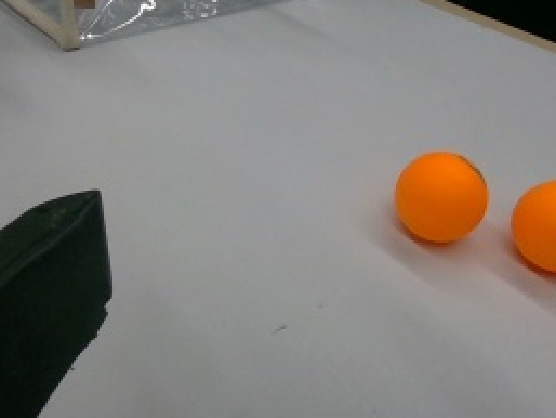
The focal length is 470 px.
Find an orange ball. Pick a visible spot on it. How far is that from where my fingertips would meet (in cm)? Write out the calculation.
Where the fingertips would meet: pixel (332, 206), depth ~ 11.2 cm
Orange ball: pixel (440, 187), depth ~ 19.7 cm
Forward = object depth - fingertip depth = 19.7 - 11.2 = 8.5 cm
Right of the fingertips ~ 5.2 cm
Down from the fingertips ~ -0.3 cm
Straight-line distance = sqrt(forward**2 + right**2 + down**2) = sqrt(8.5**2 + 5.2**2 + (-0.3)**2) = 10.0 cm
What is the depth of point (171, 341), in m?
0.165
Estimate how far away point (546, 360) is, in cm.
17.5
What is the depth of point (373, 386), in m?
0.160
